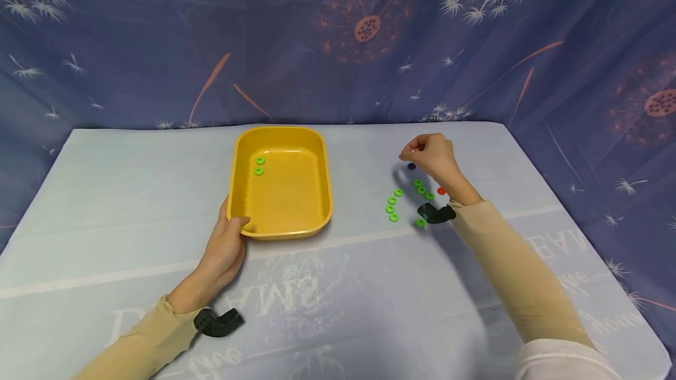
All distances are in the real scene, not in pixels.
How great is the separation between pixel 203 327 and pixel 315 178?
311 millimetres

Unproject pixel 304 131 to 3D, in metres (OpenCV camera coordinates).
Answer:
(-0.064, -0.126, 0.471)

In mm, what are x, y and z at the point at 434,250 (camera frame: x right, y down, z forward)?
(173, 118, 435)

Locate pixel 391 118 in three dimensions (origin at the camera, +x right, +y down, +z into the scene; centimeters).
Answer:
(13.2, -19.4, 59.6)

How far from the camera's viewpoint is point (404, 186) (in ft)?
1.663

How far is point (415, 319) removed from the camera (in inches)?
14.78

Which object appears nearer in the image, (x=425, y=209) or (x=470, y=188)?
(x=470, y=188)

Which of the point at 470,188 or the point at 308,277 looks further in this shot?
the point at 308,277

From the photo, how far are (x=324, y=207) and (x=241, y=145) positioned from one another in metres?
0.194

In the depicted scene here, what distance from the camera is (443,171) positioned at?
1.188ft

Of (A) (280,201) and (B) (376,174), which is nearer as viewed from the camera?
(A) (280,201)

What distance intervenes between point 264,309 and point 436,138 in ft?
1.301

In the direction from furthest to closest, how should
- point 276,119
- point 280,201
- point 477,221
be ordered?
point 276,119, point 280,201, point 477,221

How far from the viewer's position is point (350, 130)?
0.740 metres

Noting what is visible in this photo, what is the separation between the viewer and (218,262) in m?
0.317

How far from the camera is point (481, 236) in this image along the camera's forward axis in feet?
1.079

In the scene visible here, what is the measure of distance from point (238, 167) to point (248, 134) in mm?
72

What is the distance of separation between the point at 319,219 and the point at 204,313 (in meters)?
0.222

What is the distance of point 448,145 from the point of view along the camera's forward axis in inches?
15.63

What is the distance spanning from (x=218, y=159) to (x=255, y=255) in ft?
0.732

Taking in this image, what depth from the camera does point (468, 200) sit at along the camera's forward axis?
350mm

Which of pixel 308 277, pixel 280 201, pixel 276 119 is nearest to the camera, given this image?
pixel 308 277

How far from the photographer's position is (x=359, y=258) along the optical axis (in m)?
0.419
